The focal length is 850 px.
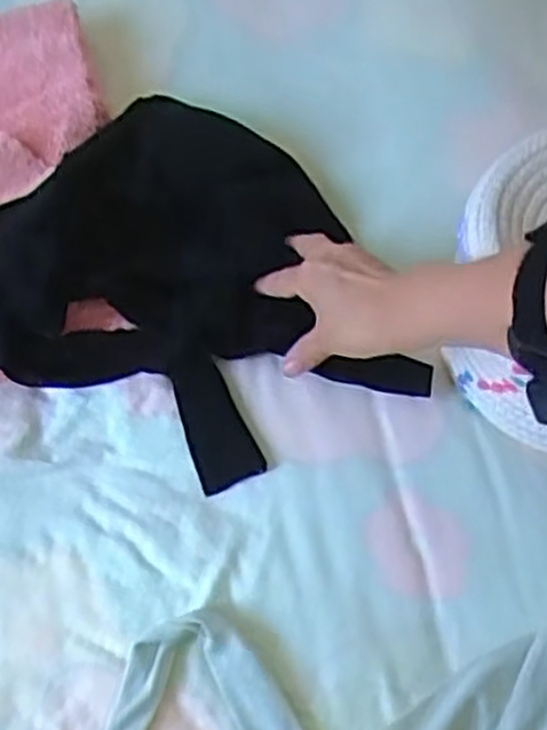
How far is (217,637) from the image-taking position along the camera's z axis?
511 millimetres

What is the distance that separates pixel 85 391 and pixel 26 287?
8.7 centimetres

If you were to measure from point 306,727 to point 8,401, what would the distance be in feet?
0.991

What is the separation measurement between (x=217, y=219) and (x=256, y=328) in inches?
3.43

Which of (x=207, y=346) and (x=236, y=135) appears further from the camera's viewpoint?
(x=236, y=135)

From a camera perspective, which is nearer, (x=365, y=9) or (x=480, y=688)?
(x=480, y=688)

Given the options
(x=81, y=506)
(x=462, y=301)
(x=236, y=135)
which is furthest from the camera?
(x=236, y=135)

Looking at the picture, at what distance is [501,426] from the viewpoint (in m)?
0.592

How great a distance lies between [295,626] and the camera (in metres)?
0.534

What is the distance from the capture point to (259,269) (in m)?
0.615

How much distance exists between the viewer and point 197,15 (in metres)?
0.824

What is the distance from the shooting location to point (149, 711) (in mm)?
500

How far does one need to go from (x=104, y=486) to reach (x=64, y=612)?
8.9 cm

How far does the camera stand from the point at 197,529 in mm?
558

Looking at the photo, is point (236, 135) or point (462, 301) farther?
point (236, 135)

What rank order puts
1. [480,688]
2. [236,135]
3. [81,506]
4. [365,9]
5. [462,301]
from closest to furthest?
[462,301], [480,688], [81,506], [236,135], [365,9]

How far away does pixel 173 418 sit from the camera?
0.593 meters

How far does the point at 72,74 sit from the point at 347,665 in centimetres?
50.2

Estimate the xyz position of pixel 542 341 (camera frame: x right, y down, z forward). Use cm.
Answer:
(12.2, -1.0, 39.3)

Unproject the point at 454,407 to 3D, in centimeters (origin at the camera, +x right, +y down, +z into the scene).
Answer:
(12.7, 3.0, 59.9)

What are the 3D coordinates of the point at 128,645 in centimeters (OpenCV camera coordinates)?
(-9.0, 17.5, 51.7)

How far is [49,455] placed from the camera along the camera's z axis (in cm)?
58.9

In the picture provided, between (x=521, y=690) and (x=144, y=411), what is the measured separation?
303 mm
